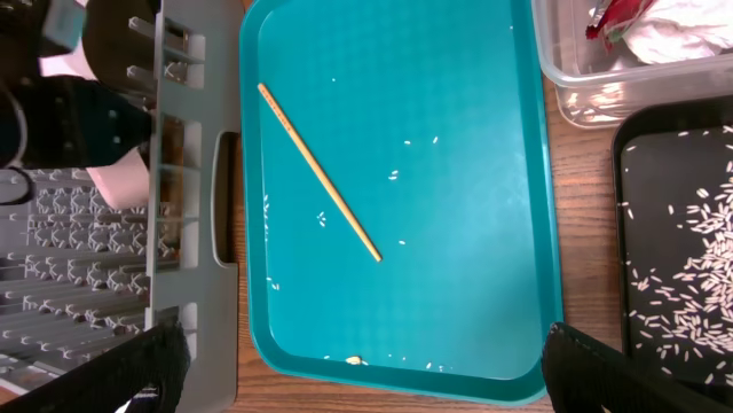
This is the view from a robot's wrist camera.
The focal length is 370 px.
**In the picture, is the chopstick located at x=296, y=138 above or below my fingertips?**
The chopstick located at x=296, y=138 appears above the fingertips in the picture.

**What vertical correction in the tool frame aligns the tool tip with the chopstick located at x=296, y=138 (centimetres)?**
It's 2.8 cm down.

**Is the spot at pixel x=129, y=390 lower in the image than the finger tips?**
Yes.

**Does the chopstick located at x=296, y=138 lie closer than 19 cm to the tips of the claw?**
no

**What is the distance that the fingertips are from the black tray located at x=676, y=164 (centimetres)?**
27.0 cm in a straight line.

